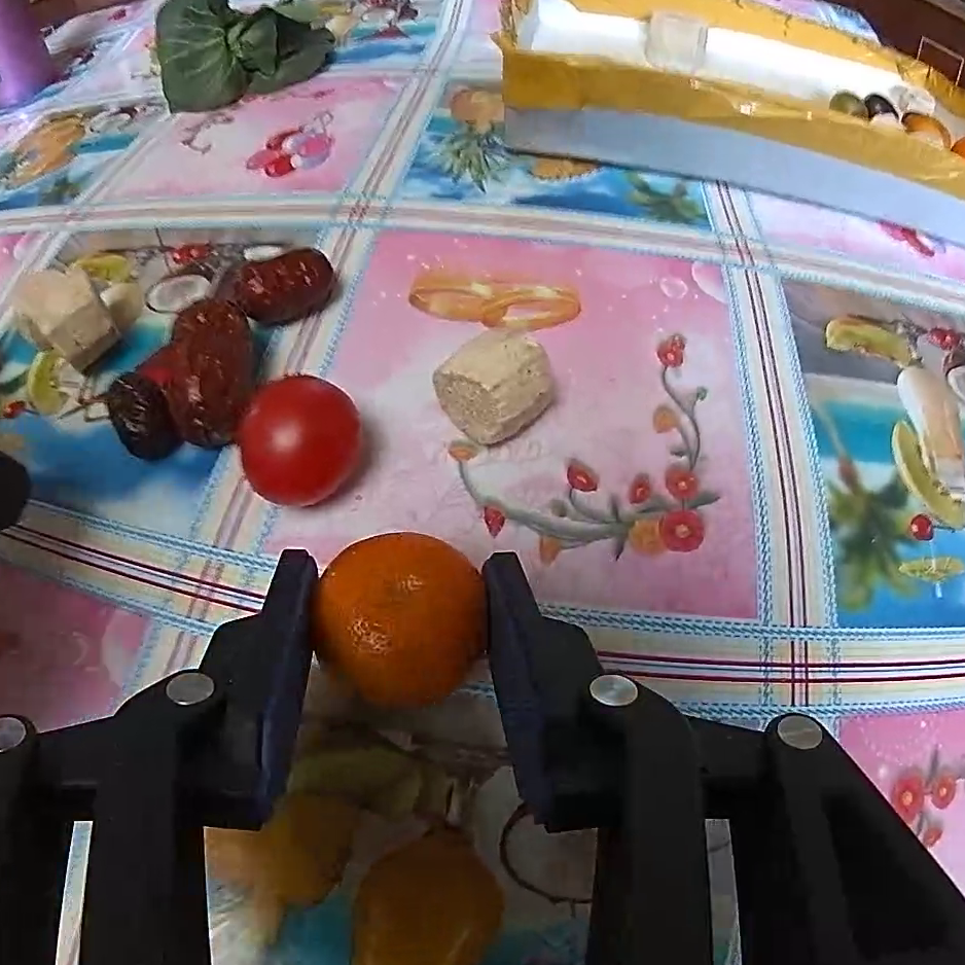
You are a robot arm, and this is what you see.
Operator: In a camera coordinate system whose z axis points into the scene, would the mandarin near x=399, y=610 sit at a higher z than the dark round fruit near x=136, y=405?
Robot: no
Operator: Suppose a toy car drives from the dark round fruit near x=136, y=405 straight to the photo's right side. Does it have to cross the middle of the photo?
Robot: yes
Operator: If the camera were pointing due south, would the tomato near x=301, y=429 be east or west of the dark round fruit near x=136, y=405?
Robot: west
